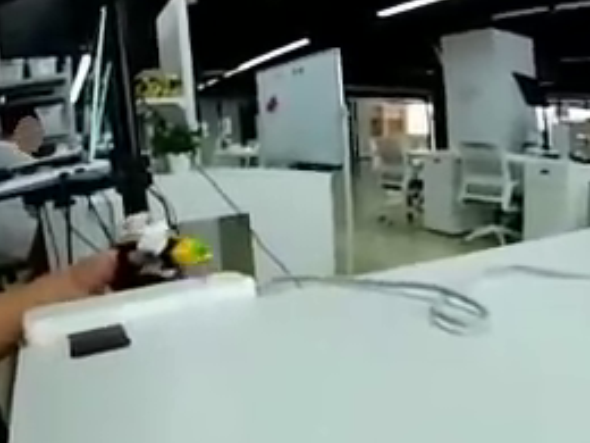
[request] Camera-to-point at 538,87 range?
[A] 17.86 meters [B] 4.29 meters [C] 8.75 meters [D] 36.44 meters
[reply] B
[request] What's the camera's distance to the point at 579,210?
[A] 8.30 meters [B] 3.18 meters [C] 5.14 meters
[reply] B
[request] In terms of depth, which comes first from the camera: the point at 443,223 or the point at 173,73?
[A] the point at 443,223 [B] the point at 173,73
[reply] B
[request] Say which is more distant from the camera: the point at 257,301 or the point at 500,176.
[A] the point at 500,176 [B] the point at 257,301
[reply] A
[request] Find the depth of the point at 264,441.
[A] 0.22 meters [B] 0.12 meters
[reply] A
